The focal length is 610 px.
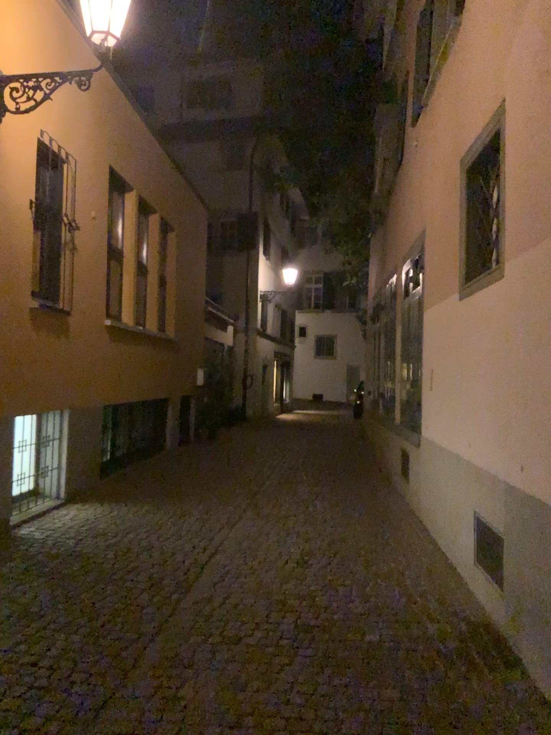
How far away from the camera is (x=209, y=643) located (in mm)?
3434

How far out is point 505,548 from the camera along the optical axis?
11.6ft

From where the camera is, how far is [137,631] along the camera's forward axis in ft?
11.7

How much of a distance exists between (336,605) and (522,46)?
351 cm

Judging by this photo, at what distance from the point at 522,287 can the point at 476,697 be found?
2.06m

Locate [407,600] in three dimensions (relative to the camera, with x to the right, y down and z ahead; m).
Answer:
(0.88, 1.59, 4.07)

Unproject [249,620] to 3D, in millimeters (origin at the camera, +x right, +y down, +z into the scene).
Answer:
(-151, 1589, 3748)

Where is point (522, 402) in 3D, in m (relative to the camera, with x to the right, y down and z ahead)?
(1.31, 0.22, 3.26)

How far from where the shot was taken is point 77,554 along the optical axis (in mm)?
4812

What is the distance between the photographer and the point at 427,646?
3.39 metres

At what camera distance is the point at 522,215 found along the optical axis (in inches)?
134

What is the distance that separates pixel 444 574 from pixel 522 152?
2.99 metres

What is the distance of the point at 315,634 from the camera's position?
3.55 meters

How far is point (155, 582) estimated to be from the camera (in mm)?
4336

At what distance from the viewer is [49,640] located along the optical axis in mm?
3389
